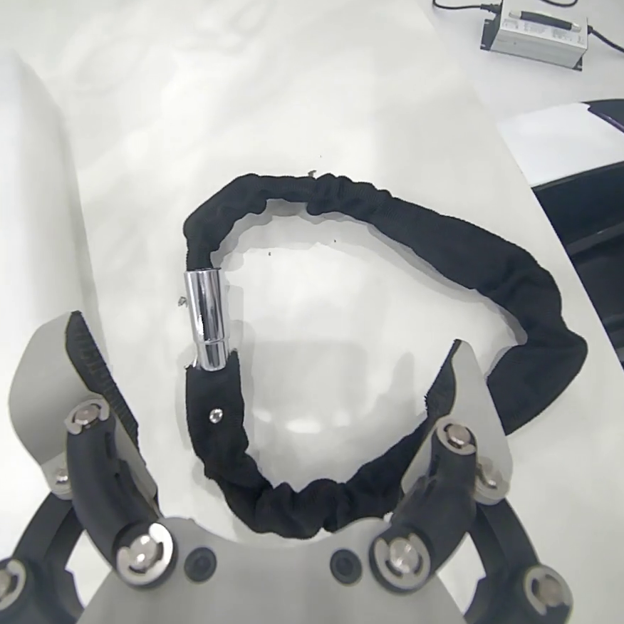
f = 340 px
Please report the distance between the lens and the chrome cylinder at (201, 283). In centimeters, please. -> 16.1 cm.
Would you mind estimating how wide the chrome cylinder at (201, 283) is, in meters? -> 0.017 m.
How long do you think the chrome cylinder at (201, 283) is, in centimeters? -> 4.9 cm.
